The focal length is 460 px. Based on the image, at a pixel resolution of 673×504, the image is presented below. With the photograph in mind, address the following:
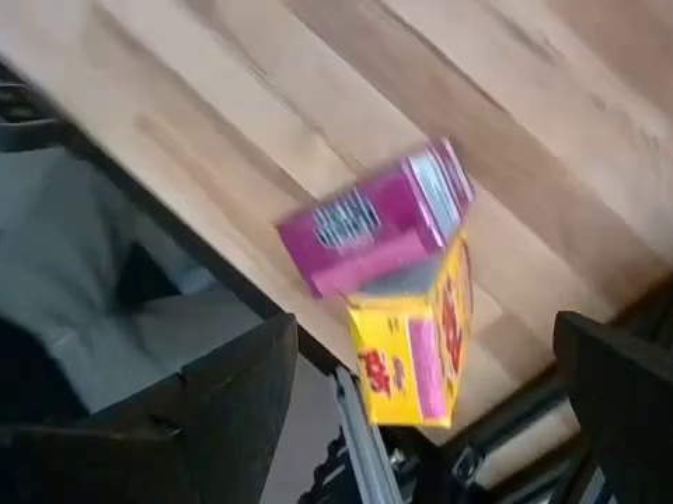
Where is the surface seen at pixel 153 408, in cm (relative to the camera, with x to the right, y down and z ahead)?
(-2.5, 2.1, 6.5)

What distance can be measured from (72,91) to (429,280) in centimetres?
34.3

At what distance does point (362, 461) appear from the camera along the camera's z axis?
1.104 feet

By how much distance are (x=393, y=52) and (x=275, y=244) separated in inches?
6.55

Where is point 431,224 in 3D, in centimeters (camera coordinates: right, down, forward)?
(4.0, -1.1, 18.7)

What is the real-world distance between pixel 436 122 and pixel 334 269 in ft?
0.455

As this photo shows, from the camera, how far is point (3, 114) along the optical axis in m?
0.359

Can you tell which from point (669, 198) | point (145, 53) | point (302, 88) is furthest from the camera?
point (145, 53)

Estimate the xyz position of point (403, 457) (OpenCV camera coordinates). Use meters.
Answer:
(0.055, 0.167, 0.366)

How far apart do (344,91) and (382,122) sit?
0.033 m

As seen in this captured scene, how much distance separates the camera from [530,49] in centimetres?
25.5

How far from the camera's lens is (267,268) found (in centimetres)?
37.5

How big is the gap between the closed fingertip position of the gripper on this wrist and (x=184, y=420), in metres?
0.062

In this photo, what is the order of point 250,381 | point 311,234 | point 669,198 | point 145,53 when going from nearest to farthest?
1. point 250,381
2. point 311,234
3. point 669,198
4. point 145,53

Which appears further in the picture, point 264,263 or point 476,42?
point 264,263

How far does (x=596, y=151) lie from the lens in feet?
0.847

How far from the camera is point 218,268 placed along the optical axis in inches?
15.48

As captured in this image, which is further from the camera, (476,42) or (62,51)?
(62,51)

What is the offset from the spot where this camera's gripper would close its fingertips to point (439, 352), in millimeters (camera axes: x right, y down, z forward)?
(26, 28, 102)

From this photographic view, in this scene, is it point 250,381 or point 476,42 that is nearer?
point 250,381

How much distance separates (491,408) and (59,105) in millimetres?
426

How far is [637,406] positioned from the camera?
0.232ft

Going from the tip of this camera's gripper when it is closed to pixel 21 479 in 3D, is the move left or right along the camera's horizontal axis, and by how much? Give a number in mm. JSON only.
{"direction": "left", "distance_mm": 48}

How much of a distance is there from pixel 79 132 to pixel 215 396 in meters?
0.398

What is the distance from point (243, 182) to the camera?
35.7cm

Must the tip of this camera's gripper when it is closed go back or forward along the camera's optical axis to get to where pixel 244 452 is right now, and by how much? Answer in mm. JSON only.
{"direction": "back", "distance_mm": 28}

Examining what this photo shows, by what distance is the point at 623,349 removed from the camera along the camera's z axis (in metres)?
0.077
